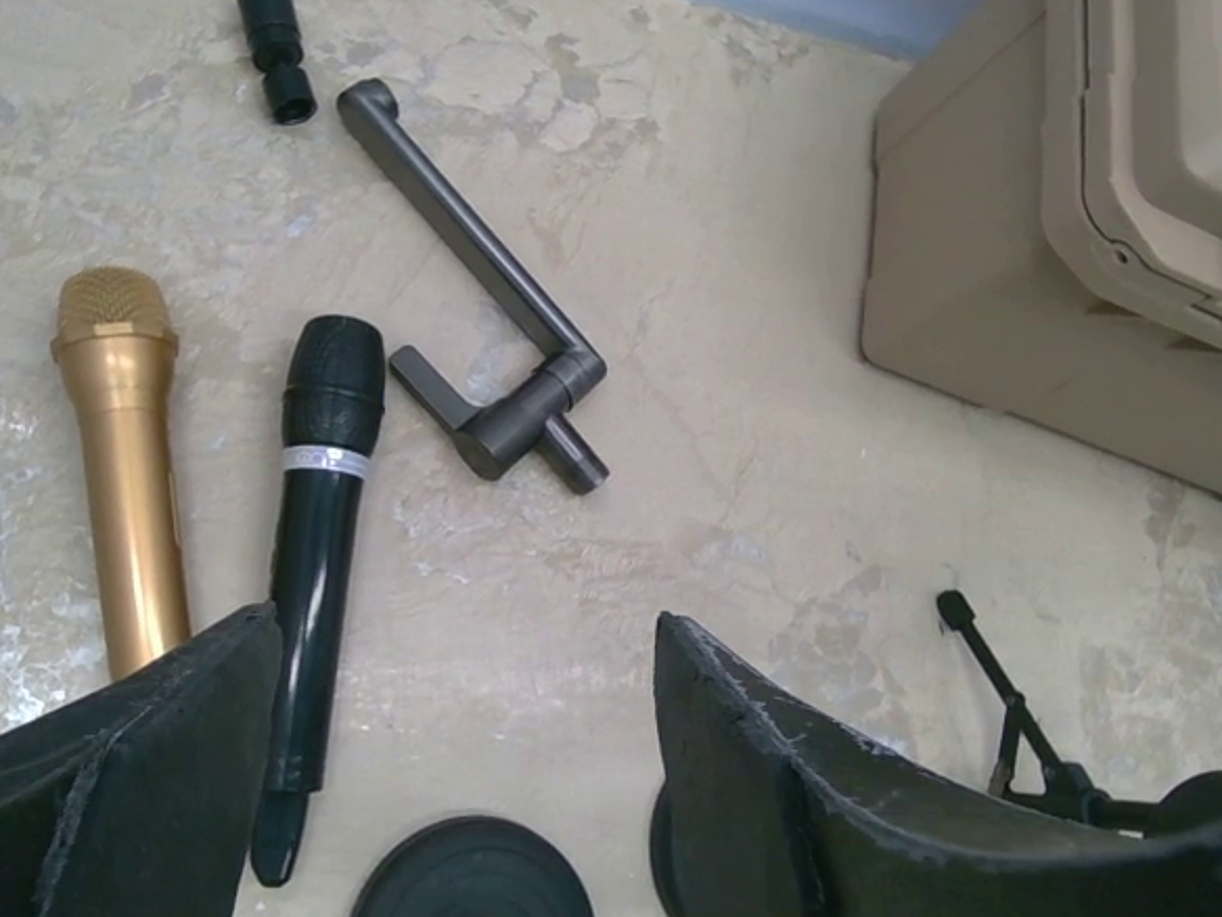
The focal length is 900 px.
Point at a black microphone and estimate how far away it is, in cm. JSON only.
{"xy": [333, 407], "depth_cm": 38.0}
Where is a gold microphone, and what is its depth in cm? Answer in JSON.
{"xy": [116, 338], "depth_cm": 35.5}
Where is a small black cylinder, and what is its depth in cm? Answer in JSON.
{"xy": [277, 24], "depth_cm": 43.9}
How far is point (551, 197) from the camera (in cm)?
49.4
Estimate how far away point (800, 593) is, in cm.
48.1
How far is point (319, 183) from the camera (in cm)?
45.1
